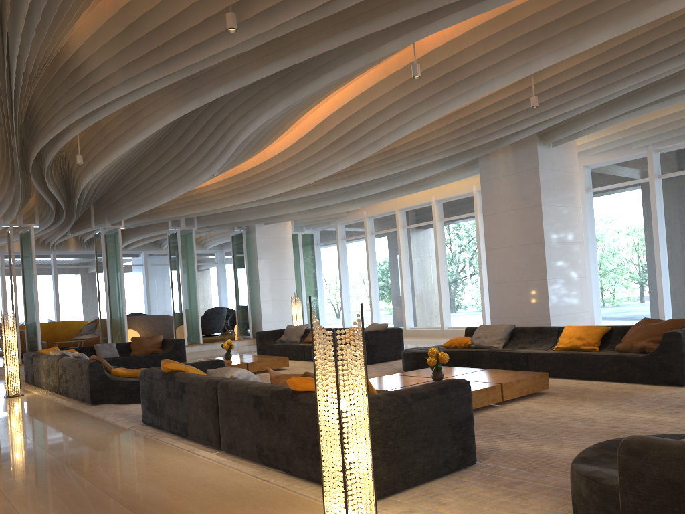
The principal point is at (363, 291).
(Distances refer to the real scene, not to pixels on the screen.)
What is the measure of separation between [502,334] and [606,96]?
3.45 m

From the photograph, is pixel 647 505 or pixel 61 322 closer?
pixel 647 505

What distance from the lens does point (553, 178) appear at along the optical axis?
10210 millimetres

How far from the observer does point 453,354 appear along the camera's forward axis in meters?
8.36

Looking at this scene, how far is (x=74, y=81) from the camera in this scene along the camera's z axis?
6.55 metres

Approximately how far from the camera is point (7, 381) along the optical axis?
929 cm

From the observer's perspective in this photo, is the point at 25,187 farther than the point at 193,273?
No

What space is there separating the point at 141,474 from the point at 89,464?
672 mm

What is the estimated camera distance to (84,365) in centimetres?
784

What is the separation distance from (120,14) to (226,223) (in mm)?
12074

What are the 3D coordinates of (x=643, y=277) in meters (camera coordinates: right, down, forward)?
(5.37, -0.26, 11.35)

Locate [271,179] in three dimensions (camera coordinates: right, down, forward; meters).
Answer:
(-1.88, -2.30, 12.25)

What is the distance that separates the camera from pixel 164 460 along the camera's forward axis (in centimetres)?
470

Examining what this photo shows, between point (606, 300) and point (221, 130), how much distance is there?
8116mm

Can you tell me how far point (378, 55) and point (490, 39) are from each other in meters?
1.44

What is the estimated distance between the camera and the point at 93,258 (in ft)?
71.3

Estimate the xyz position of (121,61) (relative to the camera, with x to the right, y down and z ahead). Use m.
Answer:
(-2.44, -2.31, 5.99)

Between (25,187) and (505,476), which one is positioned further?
(25,187)

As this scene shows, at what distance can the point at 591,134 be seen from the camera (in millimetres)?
11288

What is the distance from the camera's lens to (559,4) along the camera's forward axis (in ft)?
18.9

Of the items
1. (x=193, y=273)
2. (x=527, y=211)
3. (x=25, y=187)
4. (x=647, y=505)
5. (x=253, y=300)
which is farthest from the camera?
(x=253, y=300)

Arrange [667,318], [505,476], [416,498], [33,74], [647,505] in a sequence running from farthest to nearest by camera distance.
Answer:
[667,318], [33,74], [505,476], [416,498], [647,505]

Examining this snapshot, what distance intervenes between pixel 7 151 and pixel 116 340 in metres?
6.37
